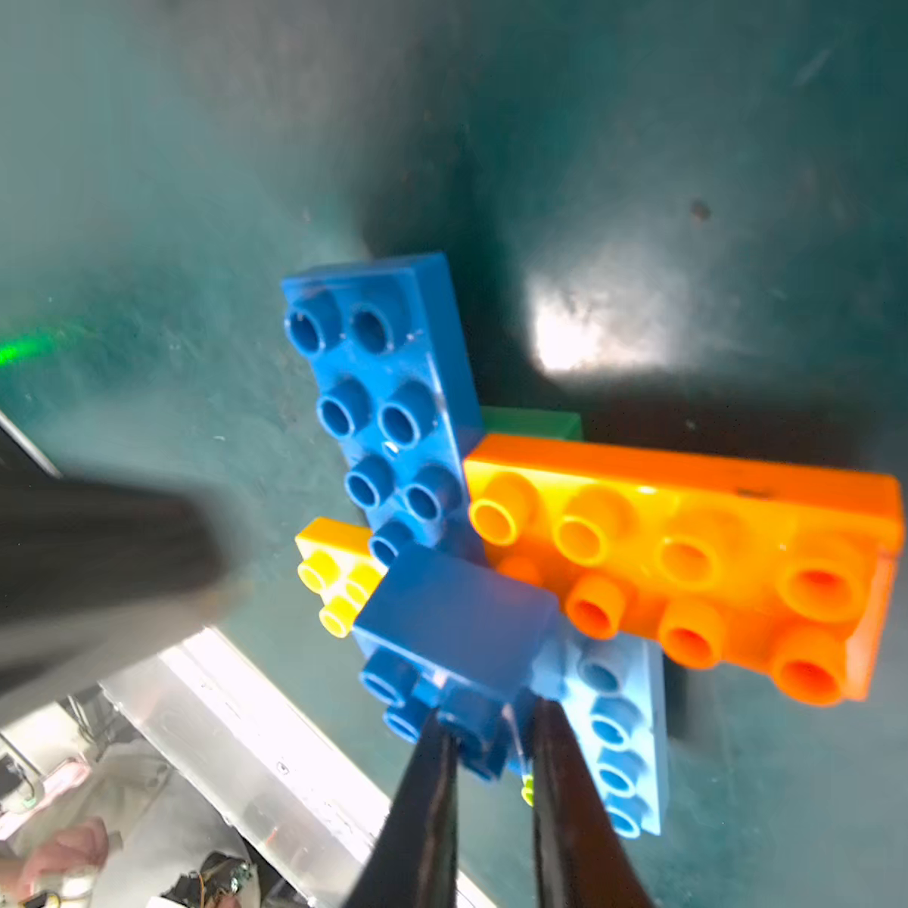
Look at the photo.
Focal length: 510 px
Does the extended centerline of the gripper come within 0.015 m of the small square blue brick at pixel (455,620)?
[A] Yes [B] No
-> [B] No
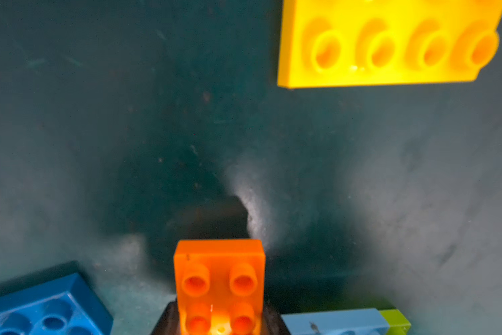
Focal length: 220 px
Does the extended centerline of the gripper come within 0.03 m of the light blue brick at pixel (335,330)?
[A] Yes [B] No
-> [B] No
